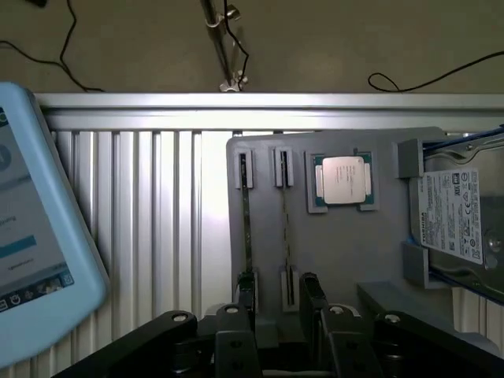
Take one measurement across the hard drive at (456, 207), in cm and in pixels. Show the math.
True span ~ 10.3 cm
Endpoints: (456, 140), (456, 284)
Span in the image = 284 - 140 = 144 px
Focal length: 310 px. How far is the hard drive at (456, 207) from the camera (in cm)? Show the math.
Depth = focal length * true span / span in the image = 310 * 10.3 / 144 = 22.2 cm
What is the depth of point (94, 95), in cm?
29.7
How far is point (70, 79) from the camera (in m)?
1.120
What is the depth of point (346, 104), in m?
0.298
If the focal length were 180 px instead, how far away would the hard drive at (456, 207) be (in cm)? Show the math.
Depth = focal length * true span / span in the image = 180 * 10.3 / 144 = 12.9 cm
